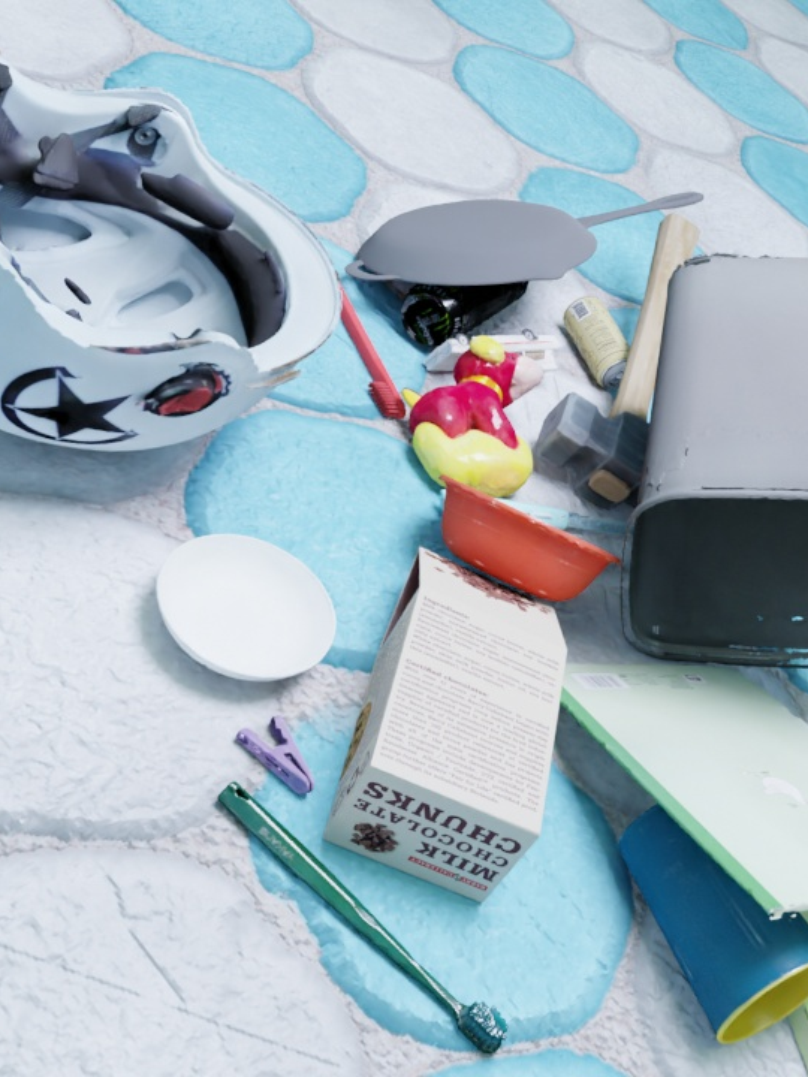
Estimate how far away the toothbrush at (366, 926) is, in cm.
69.0
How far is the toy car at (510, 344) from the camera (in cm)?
107.3
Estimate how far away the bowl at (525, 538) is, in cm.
89.0
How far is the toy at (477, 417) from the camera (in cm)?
99.1
